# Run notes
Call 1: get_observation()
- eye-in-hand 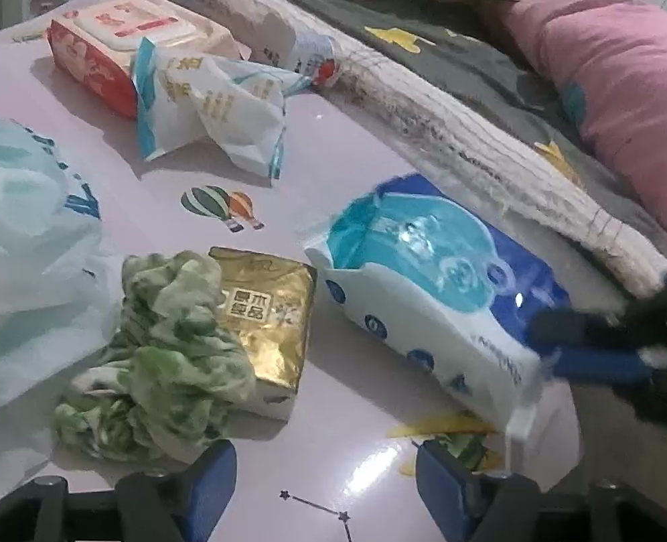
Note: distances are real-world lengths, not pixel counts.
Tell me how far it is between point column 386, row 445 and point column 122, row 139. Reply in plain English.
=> The 3D distance between point column 386, row 445 and point column 122, row 139 comes to 27.1 cm.
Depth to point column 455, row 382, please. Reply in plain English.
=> Point column 455, row 382 sits 21.6 cm from the camera.
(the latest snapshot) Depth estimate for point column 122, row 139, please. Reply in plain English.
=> The camera is separated from point column 122, row 139 by 32.7 cm.
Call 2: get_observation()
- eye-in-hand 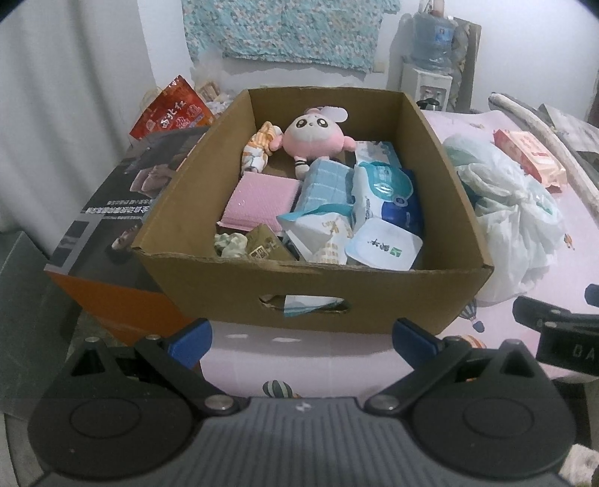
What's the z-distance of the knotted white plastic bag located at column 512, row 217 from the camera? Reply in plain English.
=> Judging by eye, the knotted white plastic bag located at column 512, row 217 is 25.2 cm from the camera.
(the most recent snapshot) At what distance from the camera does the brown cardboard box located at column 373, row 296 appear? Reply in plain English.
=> The scene depth at the brown cardboard box located at column 373, row 296 is 20.8 cm.
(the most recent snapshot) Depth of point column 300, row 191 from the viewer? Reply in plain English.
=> Seen from the camera, point column 300, row 191 lies at a depth of 39.5 cm.
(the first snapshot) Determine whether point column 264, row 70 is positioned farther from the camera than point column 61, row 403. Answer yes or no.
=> yes
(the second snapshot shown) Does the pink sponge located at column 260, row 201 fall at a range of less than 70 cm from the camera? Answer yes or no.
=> yes
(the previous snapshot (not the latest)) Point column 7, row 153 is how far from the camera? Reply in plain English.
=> The distance between the lens and point column 7, row 153 is 16.5 cm.
